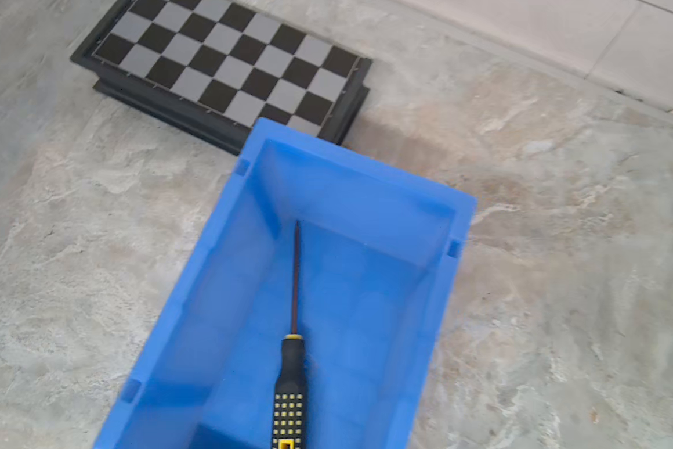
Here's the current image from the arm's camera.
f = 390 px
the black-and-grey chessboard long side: 27.2 cm
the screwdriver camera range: 29.2 cm
